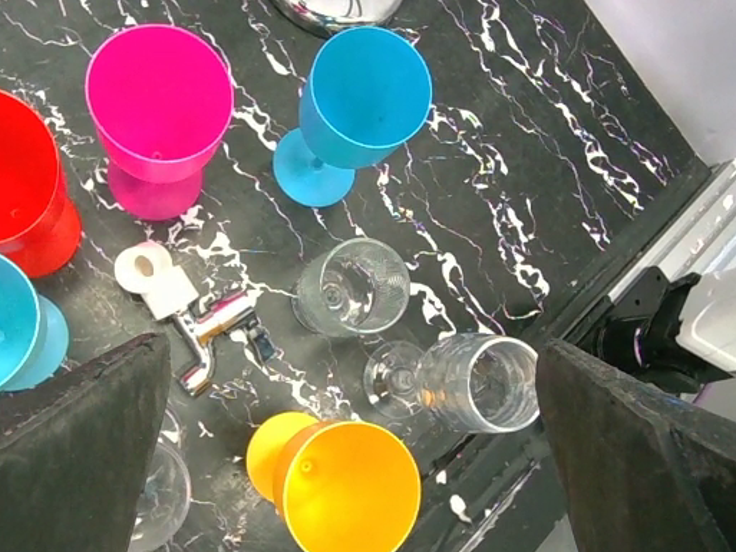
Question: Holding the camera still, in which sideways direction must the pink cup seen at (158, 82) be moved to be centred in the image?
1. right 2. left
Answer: 1

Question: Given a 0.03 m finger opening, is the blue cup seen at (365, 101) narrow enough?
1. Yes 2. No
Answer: 2

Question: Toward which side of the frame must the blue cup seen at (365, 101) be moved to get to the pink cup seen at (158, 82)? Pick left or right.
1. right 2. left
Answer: 2

